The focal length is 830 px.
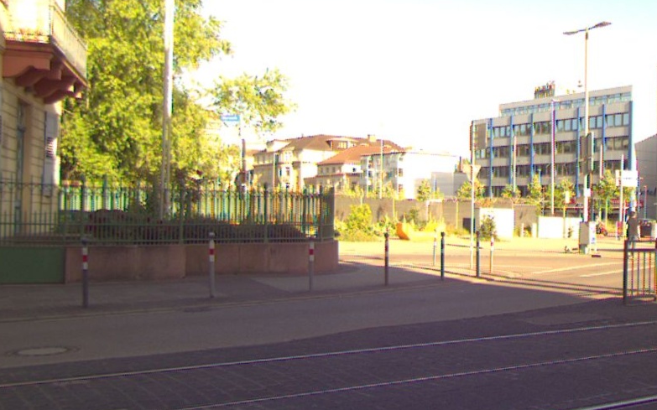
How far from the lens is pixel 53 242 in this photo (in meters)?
15.6

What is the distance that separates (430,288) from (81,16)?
47176mm

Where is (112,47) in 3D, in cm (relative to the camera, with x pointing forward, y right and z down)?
(5184, -1281, -911)

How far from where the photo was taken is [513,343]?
8303 mm

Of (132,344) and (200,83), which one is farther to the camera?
(200,83)

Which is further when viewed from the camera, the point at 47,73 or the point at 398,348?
the point at 47,73

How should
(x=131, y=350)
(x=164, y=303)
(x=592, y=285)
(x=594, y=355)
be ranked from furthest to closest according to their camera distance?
(x=592, y=285) > (x=164, y=303) > (x=131, y=350) > (x=594, y=355)

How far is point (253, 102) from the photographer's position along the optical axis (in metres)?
62.2

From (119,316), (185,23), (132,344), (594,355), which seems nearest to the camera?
(594,355)

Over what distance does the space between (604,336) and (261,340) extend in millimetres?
3657

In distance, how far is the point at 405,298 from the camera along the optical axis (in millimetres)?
13019

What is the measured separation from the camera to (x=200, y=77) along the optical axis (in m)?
60.4

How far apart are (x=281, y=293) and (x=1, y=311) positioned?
14.0ft

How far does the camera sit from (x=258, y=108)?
6130cm

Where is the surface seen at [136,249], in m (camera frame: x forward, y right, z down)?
(16.11, -3.54, 0.81)

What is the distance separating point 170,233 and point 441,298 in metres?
5.95

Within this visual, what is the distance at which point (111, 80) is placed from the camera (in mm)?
52597

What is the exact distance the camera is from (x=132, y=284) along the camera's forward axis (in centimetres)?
1462

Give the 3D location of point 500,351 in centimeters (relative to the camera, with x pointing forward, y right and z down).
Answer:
(788, 168, 137)

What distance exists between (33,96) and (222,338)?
45.5ft

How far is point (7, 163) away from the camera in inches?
730

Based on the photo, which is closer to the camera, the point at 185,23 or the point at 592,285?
the point at 592,285

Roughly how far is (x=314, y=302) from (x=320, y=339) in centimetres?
410
